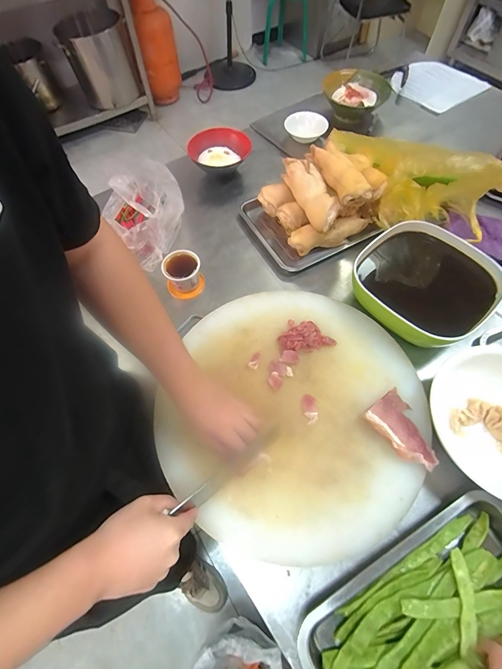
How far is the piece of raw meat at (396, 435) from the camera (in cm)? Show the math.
Edge pixels: (377, 400), (433, 468)
Real size: about 14.2 cm
Size in the image = sqrt((433 - 377)^2 + (468 - 400)^2) = 88 px
Focal length: about 320 px
Depth = focal length * real size / size in the image = 320 * 14.2 / 88 = 51.6 cm
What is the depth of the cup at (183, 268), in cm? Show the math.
Edge pixels: (183, 249), (183, 292)
Real size: about 9.3 cm
Size in the image = 292 - 249 = 43 px
Depth = focal length * real size / size in the image = 320 * 9.3 / 43 = 69.2 cm
